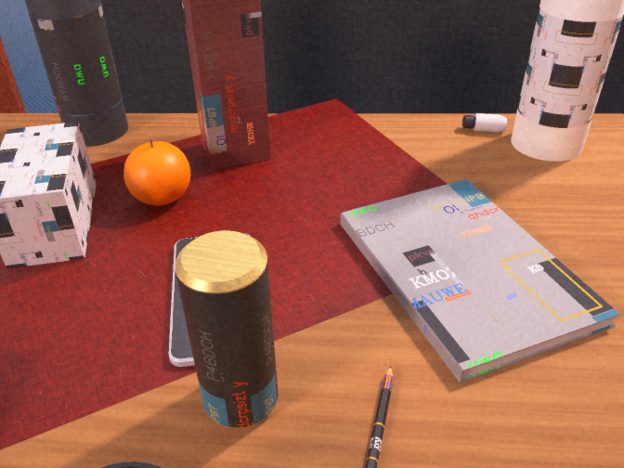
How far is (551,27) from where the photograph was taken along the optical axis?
1.948 ft

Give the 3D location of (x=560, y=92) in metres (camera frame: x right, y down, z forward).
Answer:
(0.248, -0.142, 0.619)

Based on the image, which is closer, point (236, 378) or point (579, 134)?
point (236, 378)

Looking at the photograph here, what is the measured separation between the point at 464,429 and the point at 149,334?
244 mm

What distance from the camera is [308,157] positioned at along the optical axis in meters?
0.681

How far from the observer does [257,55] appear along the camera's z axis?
0.602m

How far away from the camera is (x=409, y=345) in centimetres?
46.5

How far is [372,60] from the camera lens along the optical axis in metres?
1.054

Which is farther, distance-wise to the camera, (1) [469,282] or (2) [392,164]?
(2) [392,164]

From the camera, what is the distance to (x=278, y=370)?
448mm

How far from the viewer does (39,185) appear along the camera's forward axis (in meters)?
0.508

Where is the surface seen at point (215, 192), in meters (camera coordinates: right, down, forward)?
(-0.100, -0.043, 0.630)

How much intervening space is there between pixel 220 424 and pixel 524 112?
1.515 ft

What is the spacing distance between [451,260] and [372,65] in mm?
624

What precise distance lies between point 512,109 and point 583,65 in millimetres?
512

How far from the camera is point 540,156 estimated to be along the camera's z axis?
2.188ft

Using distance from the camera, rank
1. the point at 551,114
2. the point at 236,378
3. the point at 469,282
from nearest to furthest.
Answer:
the point at 236,378, the point at 469,282, the point at 551,114

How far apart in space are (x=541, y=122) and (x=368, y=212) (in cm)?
22.1

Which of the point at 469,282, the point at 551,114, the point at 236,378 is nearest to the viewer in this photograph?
the point at 236,378

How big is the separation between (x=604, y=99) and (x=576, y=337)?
753 mm

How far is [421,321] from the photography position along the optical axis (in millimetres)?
472

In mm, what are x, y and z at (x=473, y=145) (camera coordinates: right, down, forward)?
(182, -100, 696)
